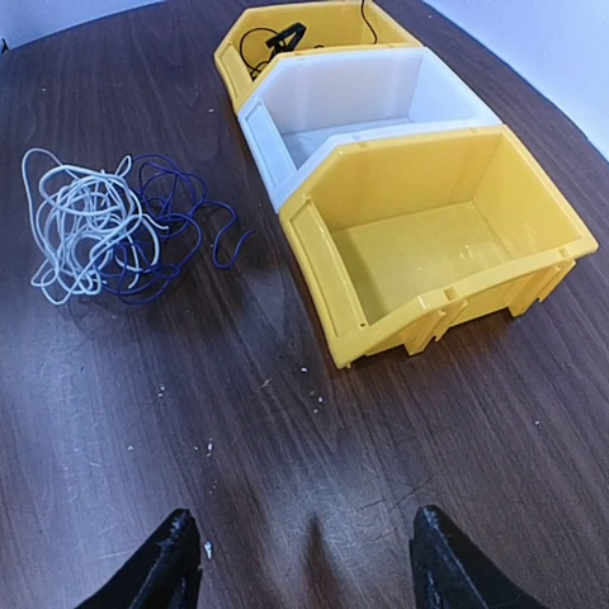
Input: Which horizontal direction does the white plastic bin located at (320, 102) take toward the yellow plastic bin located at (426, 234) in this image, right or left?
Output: right
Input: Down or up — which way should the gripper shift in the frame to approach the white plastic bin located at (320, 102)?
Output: up
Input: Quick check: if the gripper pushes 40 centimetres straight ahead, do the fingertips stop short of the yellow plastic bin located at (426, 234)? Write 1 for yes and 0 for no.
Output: 0
